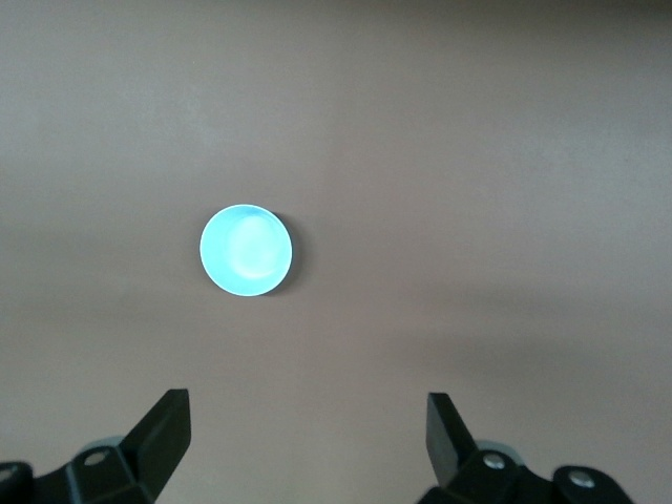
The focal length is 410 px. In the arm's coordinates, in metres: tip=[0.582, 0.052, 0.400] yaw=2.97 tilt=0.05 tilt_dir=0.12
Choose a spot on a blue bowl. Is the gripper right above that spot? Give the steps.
Blue bowl: pixel (246, 244)
Going straight down, the gripper lands at: (343, 258)
Error right in the image ≈ -0.133 m
Error up in the image ≈ 0.023 m
Image right, in the arm's axes = (cos(yaw), sin(yaw)) = (cos(2.97), sin(2.97)) = (-0.985, 0.171)
Image up, in the arm's axes = (-sin(yaw), cos(yaw)) = (-0.171, -0.985)
Move = error right × image right + error up × image up = -0.133 × (-0.985, 0.171) + 0.023 × (-0.171, -0.985) = (0.127, -0.045) m
New position = tip + move = (0.582, 0.052) + (0.127, -0.045) = (0.709, 0.007) m
Distance to move = √(0.127² + (-0.045)²) = 0.135 m
Lined up (within 0.02 m)? 0.135 ≥ 0.02, so no
